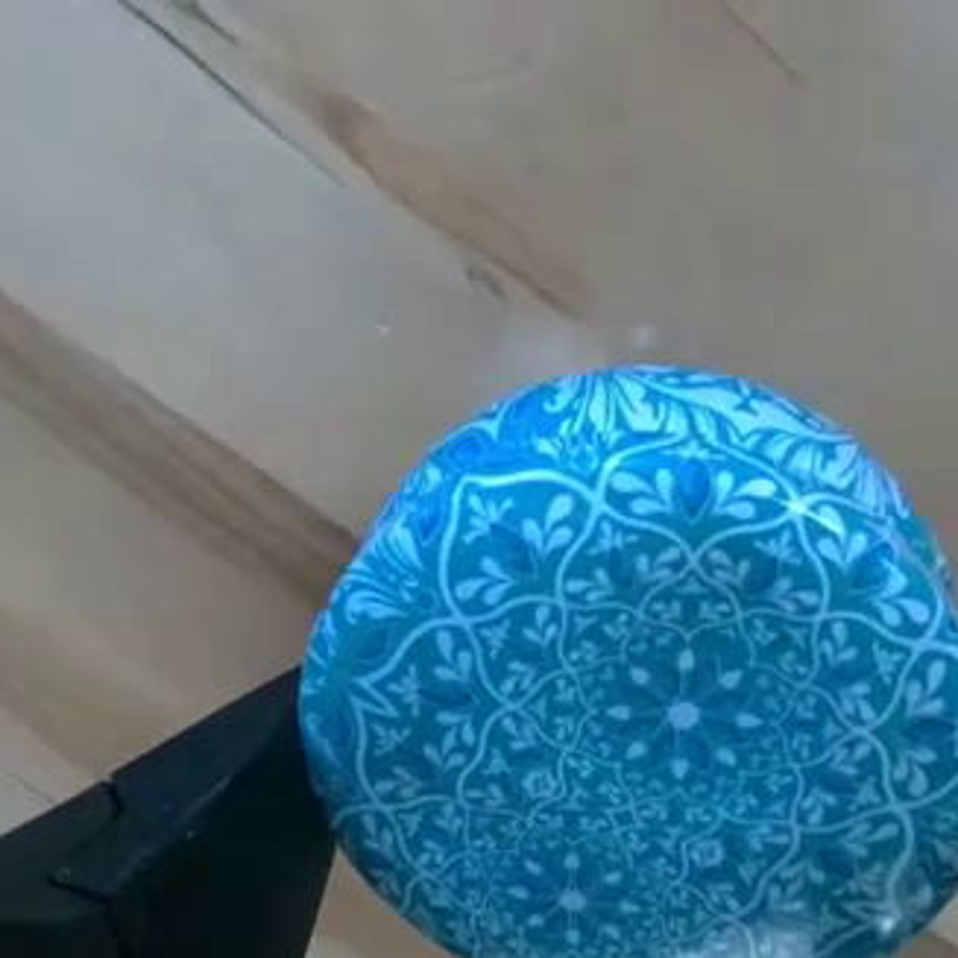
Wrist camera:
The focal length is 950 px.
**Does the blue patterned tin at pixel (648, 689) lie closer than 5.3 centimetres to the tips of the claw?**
yes

